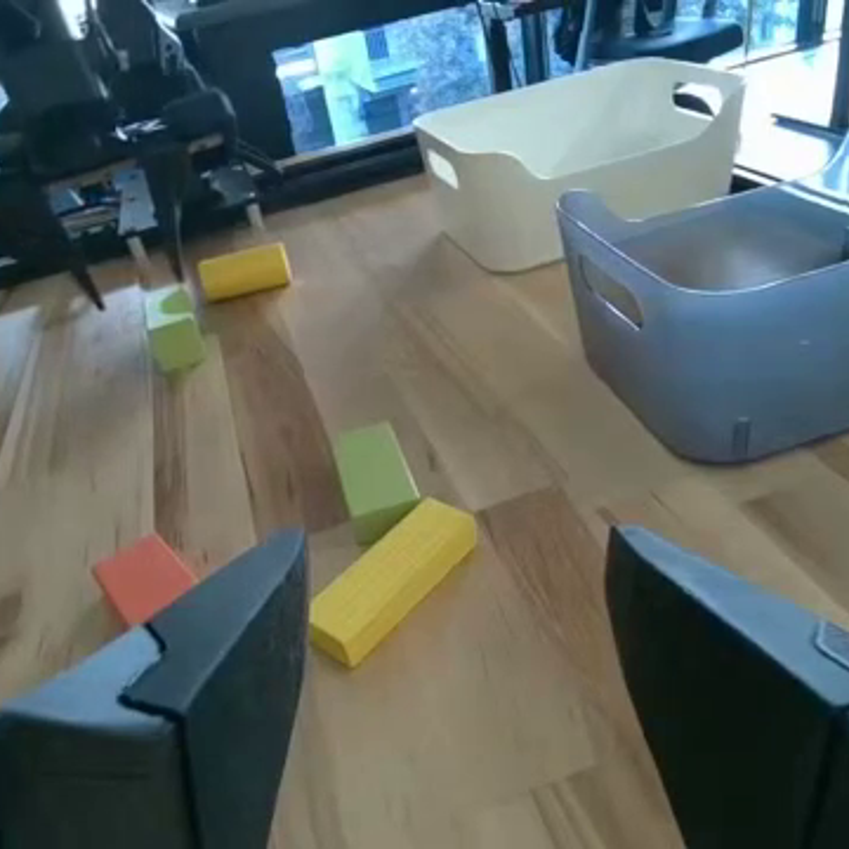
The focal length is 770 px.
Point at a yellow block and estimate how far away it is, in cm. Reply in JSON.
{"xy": [404, 567], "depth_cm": 28.0}
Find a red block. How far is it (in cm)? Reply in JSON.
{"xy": [147, 576], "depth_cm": 29.8}
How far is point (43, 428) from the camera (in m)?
0.45
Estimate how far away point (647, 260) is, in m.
0.40
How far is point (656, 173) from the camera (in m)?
0.46
